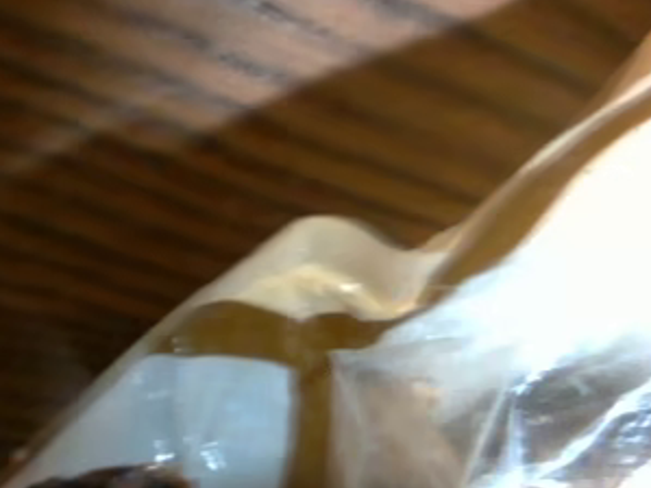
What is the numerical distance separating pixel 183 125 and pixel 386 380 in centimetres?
3.6

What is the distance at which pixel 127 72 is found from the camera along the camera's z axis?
69 mm

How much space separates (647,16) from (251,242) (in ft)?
0.163

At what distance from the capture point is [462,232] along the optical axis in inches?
3.51

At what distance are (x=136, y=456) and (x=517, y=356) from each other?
0.050 meters

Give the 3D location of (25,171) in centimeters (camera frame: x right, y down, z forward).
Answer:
(-3.1, -0.8, 7.0)

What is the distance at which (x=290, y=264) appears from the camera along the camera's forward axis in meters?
0.082

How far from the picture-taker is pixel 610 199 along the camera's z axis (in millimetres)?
91

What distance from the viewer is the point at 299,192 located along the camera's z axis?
0.081m

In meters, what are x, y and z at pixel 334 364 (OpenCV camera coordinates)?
(0.001, 0.013, 0.078)

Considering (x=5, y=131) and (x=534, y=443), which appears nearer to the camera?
(x=5, y=131)

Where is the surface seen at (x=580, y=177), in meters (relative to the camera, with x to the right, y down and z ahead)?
(0.029, -0.008, 0.089)

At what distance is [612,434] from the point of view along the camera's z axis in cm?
10.9

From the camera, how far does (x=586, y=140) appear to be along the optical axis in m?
0.088

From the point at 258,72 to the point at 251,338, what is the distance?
0.028 meters

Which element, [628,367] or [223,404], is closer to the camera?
[223,404]

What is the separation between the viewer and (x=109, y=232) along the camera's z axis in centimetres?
7.6

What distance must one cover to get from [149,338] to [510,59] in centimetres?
5.1

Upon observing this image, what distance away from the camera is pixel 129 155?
0.073 m

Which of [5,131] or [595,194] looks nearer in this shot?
[5,131]
